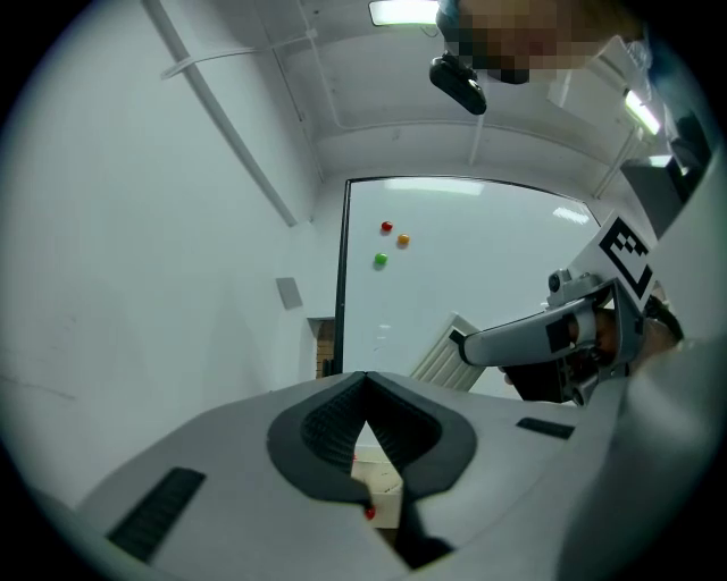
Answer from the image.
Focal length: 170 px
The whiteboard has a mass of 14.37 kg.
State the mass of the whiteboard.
The whiteboard has a mass of 14.37 kg.
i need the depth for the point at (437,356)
approximately 0.135 m
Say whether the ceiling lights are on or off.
The ceiling lights are on.
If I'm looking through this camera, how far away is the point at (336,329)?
approximately 0.344 m
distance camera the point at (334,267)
approximately 1.229 m
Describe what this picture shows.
A fisheye view past a gripper's dark jaws shows a white-walled room with a whiteboard holding coloured round magnets, and a person on the right with a grey device bearing a black-and-white marker.
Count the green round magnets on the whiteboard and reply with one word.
One
